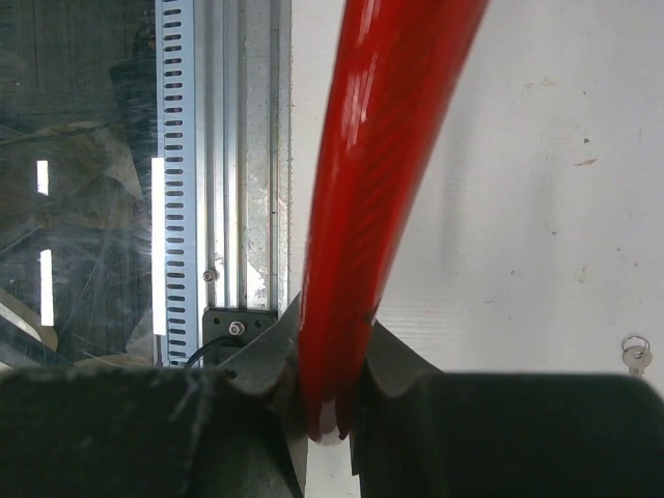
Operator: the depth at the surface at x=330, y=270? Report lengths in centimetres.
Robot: About 5.9 centimetres.
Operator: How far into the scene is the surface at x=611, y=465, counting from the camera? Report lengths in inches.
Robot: About 1.2 inches.
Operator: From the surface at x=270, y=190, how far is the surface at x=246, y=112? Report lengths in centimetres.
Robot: About 7.2 centimetres.
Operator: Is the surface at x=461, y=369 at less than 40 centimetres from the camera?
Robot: Yep.
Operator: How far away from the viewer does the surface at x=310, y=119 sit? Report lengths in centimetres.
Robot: About 34.1 centimetres.
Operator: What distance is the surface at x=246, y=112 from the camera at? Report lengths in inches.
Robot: About 13.9 inches.
